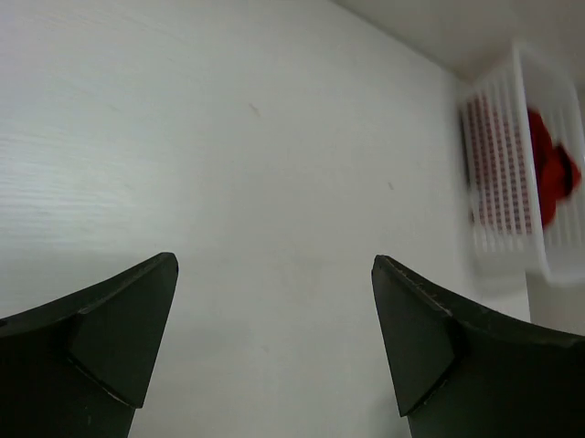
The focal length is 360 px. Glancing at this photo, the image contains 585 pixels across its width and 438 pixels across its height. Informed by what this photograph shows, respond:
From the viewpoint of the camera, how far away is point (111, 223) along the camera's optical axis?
0.26 m

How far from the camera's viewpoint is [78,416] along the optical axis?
3.26 inches

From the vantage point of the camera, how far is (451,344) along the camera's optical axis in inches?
3.07

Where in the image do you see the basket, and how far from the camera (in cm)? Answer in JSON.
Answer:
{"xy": [503, 173], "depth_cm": 52.2}

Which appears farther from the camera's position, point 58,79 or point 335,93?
point 335,93

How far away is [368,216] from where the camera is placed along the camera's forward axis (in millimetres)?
422

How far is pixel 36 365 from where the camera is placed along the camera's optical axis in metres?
0.07

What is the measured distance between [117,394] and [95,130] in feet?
0.70

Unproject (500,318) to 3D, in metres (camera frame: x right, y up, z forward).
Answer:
(0.049, -0.022, 0.082)

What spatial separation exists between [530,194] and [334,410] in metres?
0.39

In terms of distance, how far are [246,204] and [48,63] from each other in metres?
0.18

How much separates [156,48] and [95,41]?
46mm

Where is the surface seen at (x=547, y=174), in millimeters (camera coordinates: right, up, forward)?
(394, 72, 533)

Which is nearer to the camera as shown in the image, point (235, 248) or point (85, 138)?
point (85, 138)

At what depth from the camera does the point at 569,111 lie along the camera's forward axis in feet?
2.11

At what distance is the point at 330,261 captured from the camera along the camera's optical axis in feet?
1.24

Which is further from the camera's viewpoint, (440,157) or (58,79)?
(440,157)

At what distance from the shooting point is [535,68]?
545 millimetres
